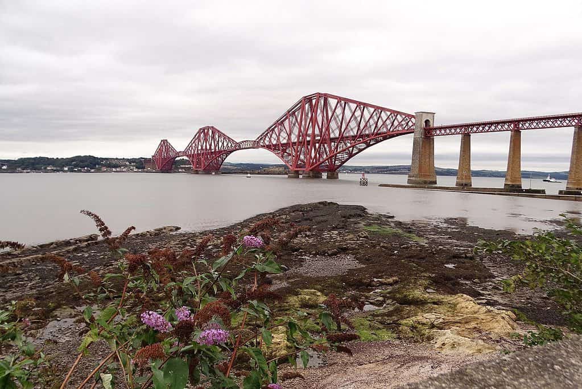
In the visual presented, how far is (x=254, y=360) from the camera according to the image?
7.35 feet

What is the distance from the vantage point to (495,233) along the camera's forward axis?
15.3 metres

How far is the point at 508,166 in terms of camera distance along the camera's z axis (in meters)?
48.9

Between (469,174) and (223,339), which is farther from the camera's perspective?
(469,174)

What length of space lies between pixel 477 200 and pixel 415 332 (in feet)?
130

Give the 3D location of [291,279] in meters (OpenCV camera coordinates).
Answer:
(0.01, 1.78, 7.72)

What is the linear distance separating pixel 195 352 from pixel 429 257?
8845 millimetres

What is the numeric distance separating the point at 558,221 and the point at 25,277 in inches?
1018

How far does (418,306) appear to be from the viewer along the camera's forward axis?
219 inches

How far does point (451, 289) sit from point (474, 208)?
89.6ft

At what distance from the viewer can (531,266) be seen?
3.84 m

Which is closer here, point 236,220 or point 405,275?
point 405,275

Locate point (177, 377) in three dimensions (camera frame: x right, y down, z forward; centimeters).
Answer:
(-49, 79, 161)

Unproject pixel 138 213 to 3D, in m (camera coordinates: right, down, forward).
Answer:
(-12.02, 1.53, 29.25)

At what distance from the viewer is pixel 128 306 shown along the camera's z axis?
5805 millimetres

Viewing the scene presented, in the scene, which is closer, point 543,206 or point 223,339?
point 223,339

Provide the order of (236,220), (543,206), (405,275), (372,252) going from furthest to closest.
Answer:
(543,206)
(236,220)
(372,252)
(405,275)

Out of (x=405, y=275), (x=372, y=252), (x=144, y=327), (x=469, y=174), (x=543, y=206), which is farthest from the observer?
(x=469, y=174)

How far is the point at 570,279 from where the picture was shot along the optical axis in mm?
3643

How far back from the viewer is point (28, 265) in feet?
34.4

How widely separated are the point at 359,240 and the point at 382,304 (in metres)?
6.55

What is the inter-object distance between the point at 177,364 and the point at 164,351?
0.16 m

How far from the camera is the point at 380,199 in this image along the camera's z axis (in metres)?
40.2
